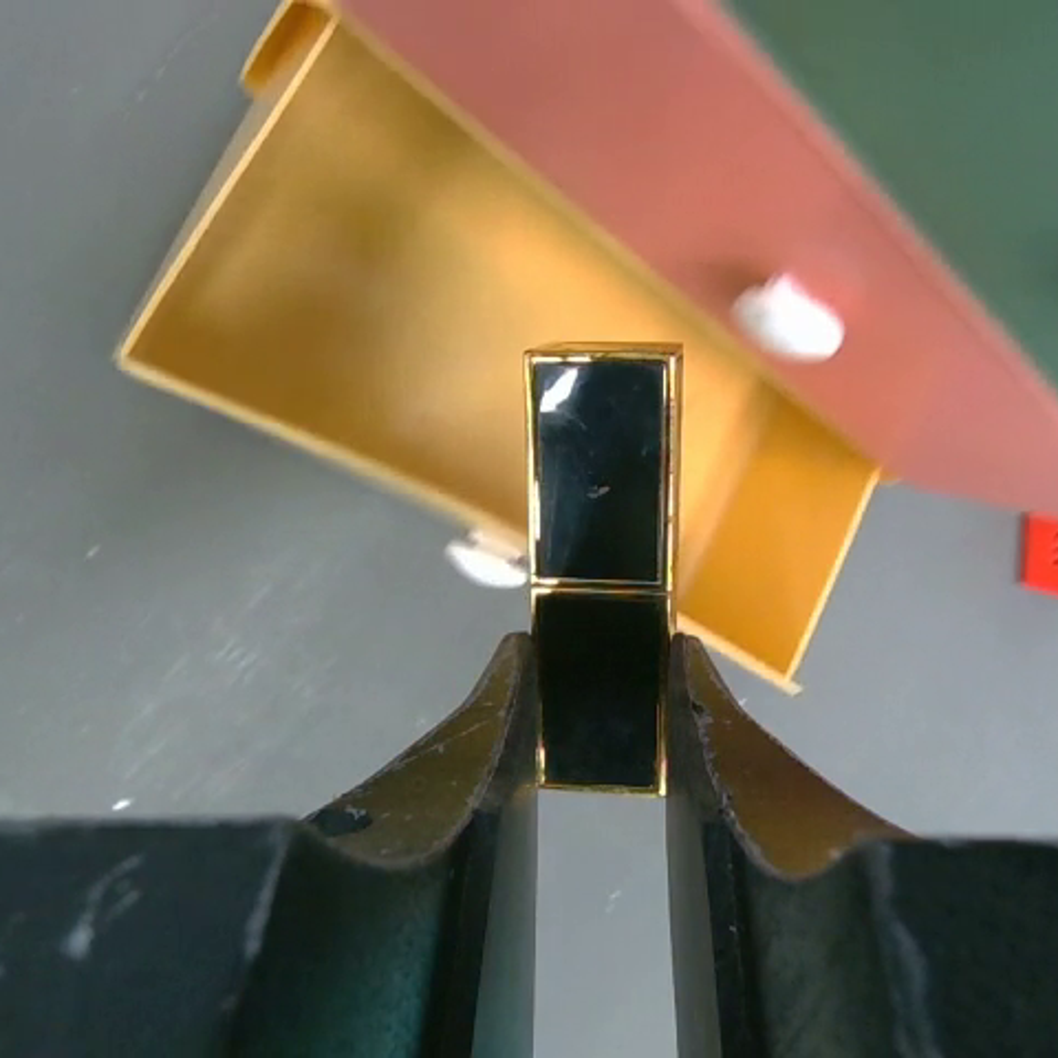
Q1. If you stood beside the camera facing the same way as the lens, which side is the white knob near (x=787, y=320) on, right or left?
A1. Right

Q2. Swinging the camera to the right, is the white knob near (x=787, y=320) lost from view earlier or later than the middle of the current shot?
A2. Later

